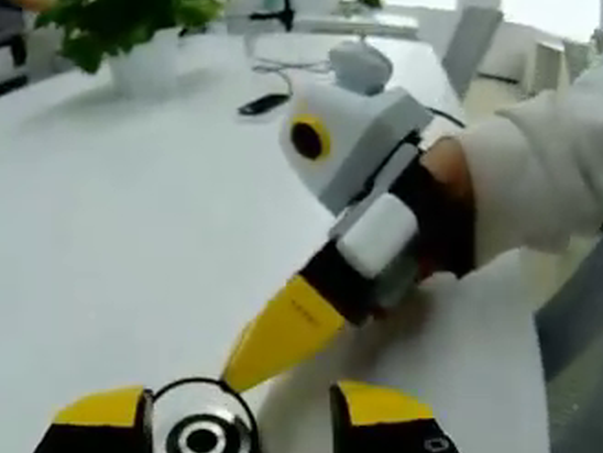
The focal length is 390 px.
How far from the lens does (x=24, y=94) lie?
82.1 centimetres

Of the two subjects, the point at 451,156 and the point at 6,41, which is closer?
the point at 451,156

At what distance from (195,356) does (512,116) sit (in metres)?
0.229

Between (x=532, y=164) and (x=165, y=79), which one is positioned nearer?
(x=532, y=164)

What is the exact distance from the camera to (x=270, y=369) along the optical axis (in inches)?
5.47

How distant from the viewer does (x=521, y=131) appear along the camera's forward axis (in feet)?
0.647

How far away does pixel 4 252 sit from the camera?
10.35 inches

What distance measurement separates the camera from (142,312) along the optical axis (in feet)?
0.741

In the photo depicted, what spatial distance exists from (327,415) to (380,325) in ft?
0.230

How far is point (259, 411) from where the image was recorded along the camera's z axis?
0.177 metres

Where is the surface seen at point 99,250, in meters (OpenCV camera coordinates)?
(-0.156, 0.020, 0.275)

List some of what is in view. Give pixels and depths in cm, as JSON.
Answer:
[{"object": "potted plant", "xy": [127, 6], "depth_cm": 55.0}]

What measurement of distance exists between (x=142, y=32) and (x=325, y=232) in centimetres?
52.6

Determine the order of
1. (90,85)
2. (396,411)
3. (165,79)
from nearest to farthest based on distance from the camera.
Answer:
(396,411), (165,79), (90,85)

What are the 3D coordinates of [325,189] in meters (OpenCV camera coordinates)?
(0.014, -0.022, 0.232)

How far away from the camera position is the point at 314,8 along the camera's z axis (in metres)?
4.760

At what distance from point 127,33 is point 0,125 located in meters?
0.321

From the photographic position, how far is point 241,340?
145mm
